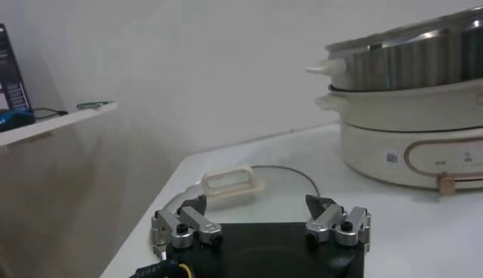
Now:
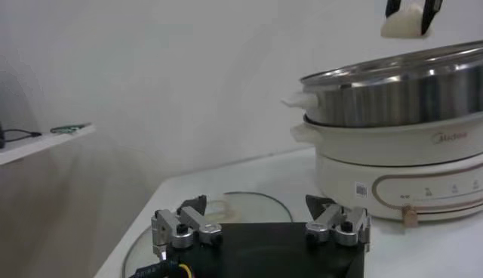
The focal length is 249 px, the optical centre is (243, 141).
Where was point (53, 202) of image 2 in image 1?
[81, 178]
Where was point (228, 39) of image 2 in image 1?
[247, 11]
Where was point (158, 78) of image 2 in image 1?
[176, 54]
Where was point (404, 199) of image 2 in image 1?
[440, 165]
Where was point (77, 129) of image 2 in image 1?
[101, 105]
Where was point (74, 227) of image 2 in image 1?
[101, 203]
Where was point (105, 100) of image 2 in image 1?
[125, 79]
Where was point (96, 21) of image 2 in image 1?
out of view
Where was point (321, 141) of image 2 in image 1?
[348, 109]
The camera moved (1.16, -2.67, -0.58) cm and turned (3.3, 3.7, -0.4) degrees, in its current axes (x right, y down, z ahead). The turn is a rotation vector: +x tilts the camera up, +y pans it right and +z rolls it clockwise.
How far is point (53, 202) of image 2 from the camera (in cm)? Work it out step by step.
Same point in image 1: (81, 178)
Lens distortion: small
Without the rotation = (81, 178) rotated by (-3.3, -3.7, 0.4) degrees = (55, 194)
Disparity in y = 194 - 202 = -8 px, too small to triangulate
Estimated depth ~ 79.9 cm
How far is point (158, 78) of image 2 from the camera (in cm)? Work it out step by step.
Same point in image 1: (176, 54)
Lens distortion: small
Without the rotation = (176, 54) rotated by (-3.3, -3.7, 0.4) degrees = (160, 68)
Disparity in y = 68 - 78 = -10 px
Pixels from centre = 68 - 141 = -73 px
Depth = (focal length * move down - pixels from centre * move ahead) / disparity = (249 * (-2.67) - (-73) * (-0.58)) / (-10) = (-664.83 - 42.34) / (-10) = -707.17 / (-10) = 70.7 cm
